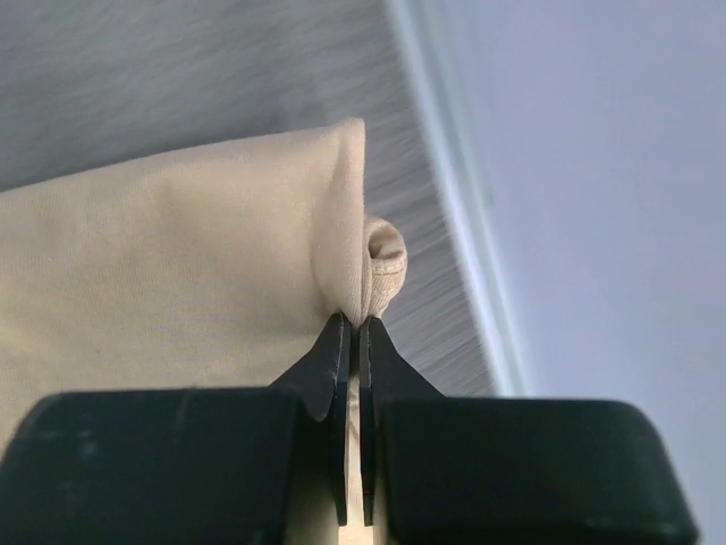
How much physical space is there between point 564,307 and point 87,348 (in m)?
0.21

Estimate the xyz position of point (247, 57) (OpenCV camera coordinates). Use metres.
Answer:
(-0.043, -0.079, 0.162)

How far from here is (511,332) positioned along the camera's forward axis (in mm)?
236

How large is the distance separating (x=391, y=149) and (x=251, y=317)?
0.09 m

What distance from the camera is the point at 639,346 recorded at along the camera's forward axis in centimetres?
19.9

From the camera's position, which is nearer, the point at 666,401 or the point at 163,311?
the point at 163,311

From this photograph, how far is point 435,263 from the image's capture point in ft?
0.69

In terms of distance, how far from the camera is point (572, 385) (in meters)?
0.24

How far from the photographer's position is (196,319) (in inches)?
5.95

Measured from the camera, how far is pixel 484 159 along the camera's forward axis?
214mm

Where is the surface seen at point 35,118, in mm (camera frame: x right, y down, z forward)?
(-102, -47, 136)

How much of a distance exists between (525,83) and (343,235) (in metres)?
0.11

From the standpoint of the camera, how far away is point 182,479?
0.03 metres

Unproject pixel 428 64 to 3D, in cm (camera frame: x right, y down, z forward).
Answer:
(2.8, -9.3, 19.8)

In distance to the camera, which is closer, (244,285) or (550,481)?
(550,481)

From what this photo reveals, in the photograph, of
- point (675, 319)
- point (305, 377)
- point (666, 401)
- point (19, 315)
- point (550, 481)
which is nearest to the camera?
point (550, 481)

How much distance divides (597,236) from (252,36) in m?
0.16

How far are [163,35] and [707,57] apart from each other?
0.570 feet

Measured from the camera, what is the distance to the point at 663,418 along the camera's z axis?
0.662 ft

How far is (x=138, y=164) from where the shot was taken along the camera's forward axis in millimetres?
140

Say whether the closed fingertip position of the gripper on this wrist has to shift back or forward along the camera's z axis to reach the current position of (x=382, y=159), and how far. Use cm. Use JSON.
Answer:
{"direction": "forward", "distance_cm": 4.2}

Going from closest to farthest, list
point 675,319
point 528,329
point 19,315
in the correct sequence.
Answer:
1. point 19,315
2. point 675,319
3. point 528,329

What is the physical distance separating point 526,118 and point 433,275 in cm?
8.1

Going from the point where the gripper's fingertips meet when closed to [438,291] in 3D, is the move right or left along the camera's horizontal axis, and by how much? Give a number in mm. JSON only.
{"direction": "right", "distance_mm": 38}

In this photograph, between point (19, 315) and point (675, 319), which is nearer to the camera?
point (19, 315)

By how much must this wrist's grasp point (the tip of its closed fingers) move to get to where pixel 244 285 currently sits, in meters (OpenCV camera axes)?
(-0.038, -0.013, 0.003)

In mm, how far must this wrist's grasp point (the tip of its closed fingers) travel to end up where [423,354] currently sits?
73
